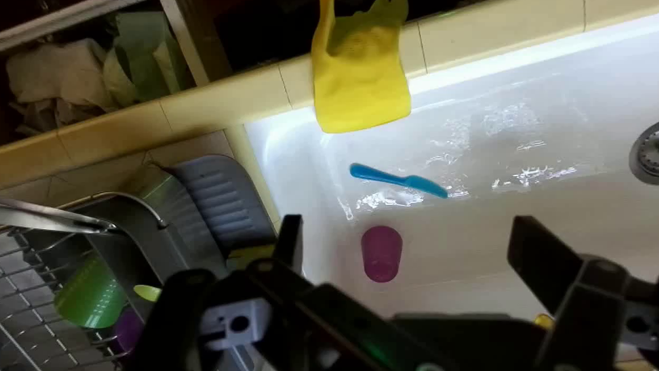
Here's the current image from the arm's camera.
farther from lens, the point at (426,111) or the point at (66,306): the point at (426,111)
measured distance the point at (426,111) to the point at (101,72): 506 mm
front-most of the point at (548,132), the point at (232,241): the point at (232,241)
